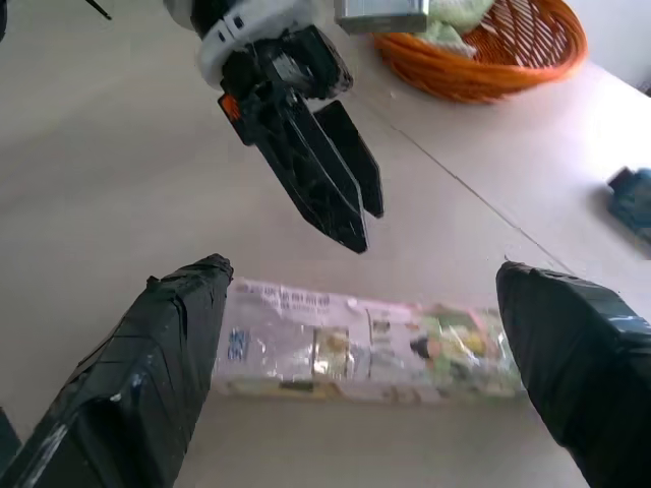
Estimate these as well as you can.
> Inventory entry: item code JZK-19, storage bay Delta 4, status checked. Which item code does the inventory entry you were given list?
The item code listed is JZK-19.
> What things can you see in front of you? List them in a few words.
Pink packet, orange basket, another gripper, blue object, metallic object
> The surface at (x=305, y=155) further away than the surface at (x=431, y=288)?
No.
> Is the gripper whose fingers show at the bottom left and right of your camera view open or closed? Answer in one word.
Open
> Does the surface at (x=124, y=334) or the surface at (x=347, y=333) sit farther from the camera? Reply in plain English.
Out of the surface at (x=124, y=334) and the surface at (x=347, y=333), the one further from the camera is the surface at (x=347, y=333).
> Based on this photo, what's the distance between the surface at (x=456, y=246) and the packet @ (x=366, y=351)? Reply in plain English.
The actual distance between the surface at (x=456, y=246) and the packet @ (x=366, y=351) is close to 15.0 centimetres.
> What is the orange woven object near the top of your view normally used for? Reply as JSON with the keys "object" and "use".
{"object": "basket", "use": "holding or carrying items"}
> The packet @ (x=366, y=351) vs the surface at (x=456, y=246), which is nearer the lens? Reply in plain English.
In the depth comparison of the packet @ (x=366, y=351) and the surface at (x=456, y=246), the closer one is the packet @ (x=366, y=351).
